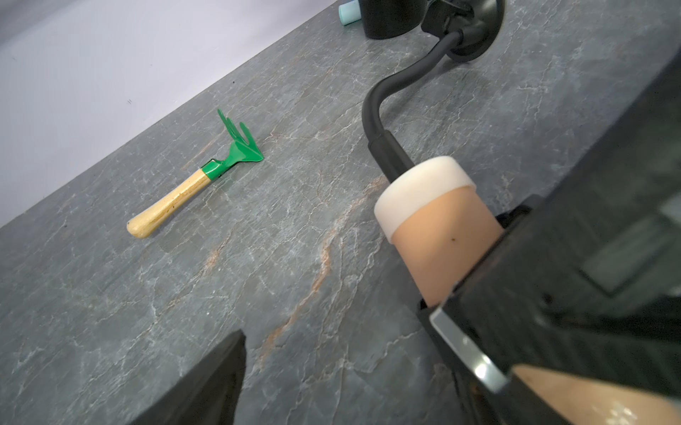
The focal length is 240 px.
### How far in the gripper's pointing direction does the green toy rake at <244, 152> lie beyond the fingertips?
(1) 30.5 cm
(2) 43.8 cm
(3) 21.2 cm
3

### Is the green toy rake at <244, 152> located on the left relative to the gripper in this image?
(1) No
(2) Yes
2

